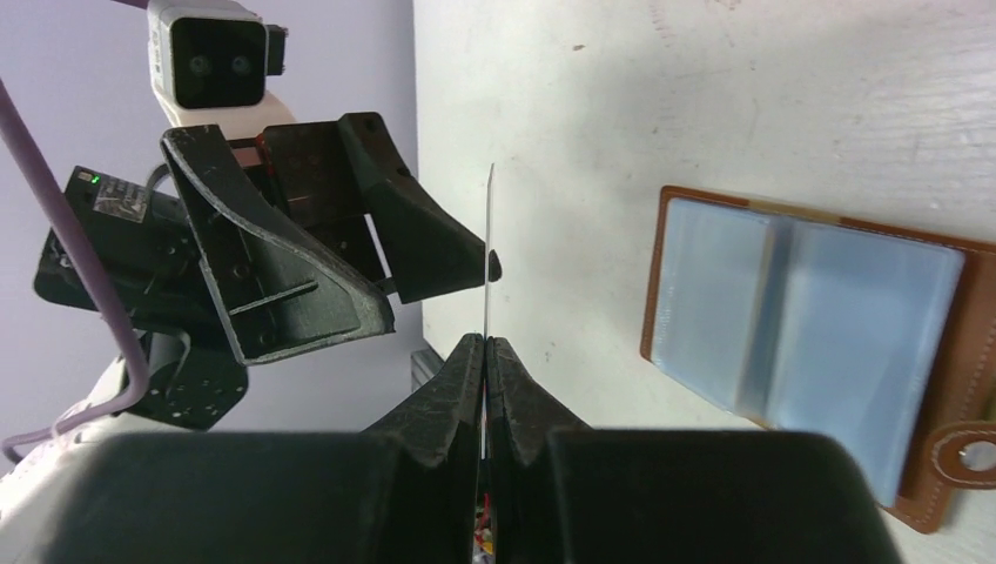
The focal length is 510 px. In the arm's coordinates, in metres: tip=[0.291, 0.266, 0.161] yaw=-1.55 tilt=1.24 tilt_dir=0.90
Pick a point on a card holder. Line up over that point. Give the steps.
Card holder: pixel (821, 314)
Where the gripper would land: (816, 293)
Gap right in the picture ≈ 0.004 m
Gap up in the picture ≈ -0.008 m
Picture right, in the arm's axes = (cos(yaw), sin(yaw)) = (cos(-1.55), sin(-1.55)) = (0.021, -1.000)
Picture up, in the arm's axes = (-sin(yaw), cos(yaw)) = (1.000, 0.021)
Move = gap right * picture right + gap up * picture up = 0.004 * (0.021, -1.000) + (-0.008) * (1.000, 0.021) = (-0.008, -0.004) m
Target = tip + move = (0.291, 0.266) + (-0.008, -0.004) = (0.283, 0.262) m
Distance to move = sqrt((-0.008)^2 + (-0.004)^2) = 0.009 m
Lined up already (within 0.02 m)? 0.009 < 0.02, so yes
